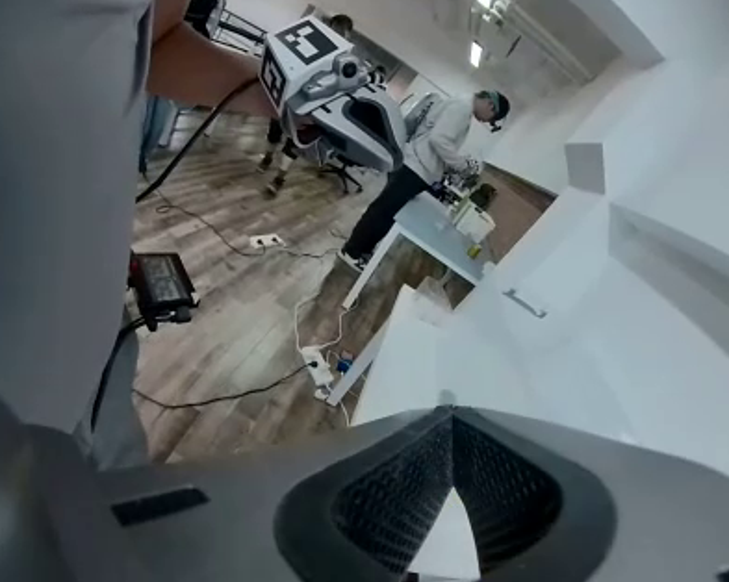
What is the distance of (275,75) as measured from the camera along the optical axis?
26.3cm

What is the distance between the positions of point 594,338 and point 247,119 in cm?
465.5

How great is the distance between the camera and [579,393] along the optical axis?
62.6cm

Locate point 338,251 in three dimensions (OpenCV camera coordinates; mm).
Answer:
(-226, -338, 2445)

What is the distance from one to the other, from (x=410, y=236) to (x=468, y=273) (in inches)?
15.63

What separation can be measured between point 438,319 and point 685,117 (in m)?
1.206

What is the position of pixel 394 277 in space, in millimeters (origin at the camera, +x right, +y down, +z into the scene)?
(269, -129, 2601)

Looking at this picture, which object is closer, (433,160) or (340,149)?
(340,149)

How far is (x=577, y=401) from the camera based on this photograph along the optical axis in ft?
2.006

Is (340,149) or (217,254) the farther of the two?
(217,254)

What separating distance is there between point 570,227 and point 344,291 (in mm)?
1547

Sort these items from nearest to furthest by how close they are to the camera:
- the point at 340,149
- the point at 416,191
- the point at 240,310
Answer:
the point at 340,149, the point at 240,310, the point at 416,191

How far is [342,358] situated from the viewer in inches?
63.61

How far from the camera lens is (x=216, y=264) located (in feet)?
5.483

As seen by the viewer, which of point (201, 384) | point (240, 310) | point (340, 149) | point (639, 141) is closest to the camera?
point (340, 149)

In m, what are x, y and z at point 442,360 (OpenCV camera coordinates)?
(0.216, 0.203, 0.772)

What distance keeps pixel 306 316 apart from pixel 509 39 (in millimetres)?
4146

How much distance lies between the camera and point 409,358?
72.1 centimetres

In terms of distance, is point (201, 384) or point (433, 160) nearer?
point (201, 384)

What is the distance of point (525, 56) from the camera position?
2934 millimetres

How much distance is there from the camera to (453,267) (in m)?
1.547

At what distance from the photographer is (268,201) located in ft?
8.105

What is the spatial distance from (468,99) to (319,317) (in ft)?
5.635
